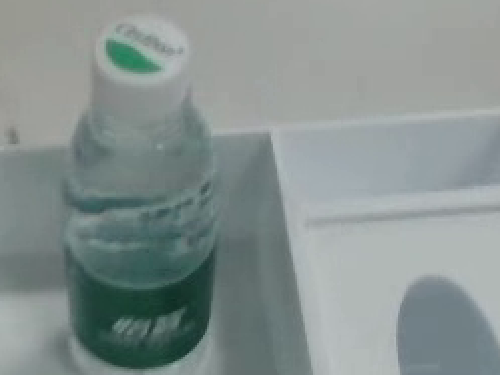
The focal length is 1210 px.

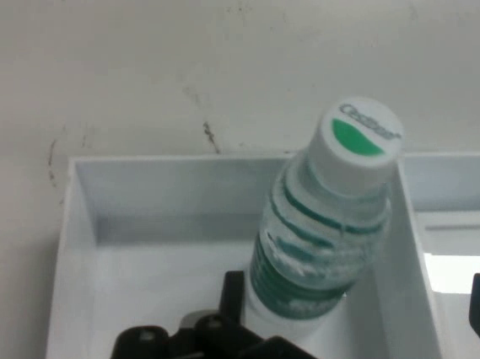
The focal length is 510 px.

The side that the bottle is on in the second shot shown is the right.
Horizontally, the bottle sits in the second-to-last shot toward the left.
